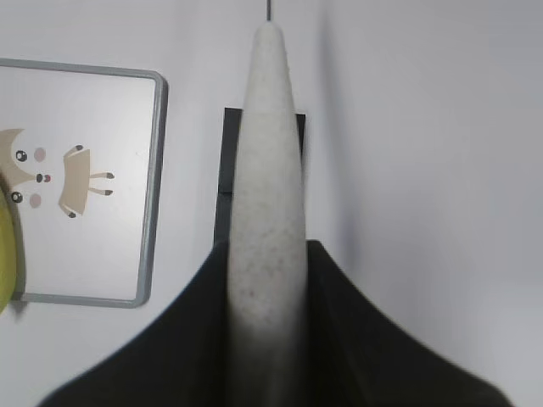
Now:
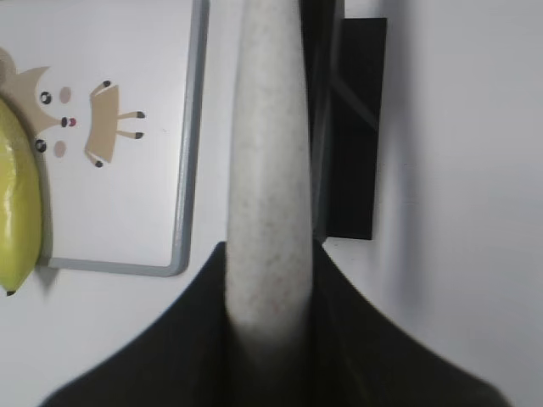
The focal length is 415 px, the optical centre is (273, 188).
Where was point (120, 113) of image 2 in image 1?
[91, 173]
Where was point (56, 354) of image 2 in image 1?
[29, 374]
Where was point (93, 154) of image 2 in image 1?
[67, 207]
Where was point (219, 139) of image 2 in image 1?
[176, 197]
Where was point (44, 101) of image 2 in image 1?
[19, 158]
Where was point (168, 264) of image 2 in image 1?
[133, 298]
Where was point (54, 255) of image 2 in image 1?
[27, 291]
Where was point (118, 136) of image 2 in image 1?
[90, 193]
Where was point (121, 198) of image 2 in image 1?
[91, 244]
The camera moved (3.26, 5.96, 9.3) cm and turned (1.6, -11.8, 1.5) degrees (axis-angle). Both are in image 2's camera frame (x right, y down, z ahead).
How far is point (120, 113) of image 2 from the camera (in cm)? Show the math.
Same point in image 1: (91, 173)
Lens distortion: small
With the camera's turn undone = (91, 173) rotated by (-1.6, 11.8, -1.5) degrees = (186, 189)
Disparity in y = 189 − 113 = 76 px
Pixels from centre = 189 − 188 = 1 px
Depth = (focal length × move down − pixels from centre × move ahead) ÷ disparity = (415 × 5.96 − 1 × 9.3) ÷ 76 = (2473.4 − 9.3) ÷ 76 = 2464.1 ÷ 76 = 32.4 cm
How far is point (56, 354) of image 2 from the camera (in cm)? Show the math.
Same point in image 1: (29, 374)
Lens distortion: small
With the camera's turn undone = (29, 374) rotated by (-1.6, 11.8, -1.5) degrees = (135, 375)
Disparity in x = 135 − 56 = 79 px
Pixels from centre = 135 − 273 = -138 px
Depth = (focal length × move right − pixels from centre × move ahead) ÷ disparity = (415 × 3.26 − (-138) × 9.3) ÷ 79 = (1352.9 − (-1283.4)) ÷ 79 = 2636.3 ÷ 79 = 33.4 cm
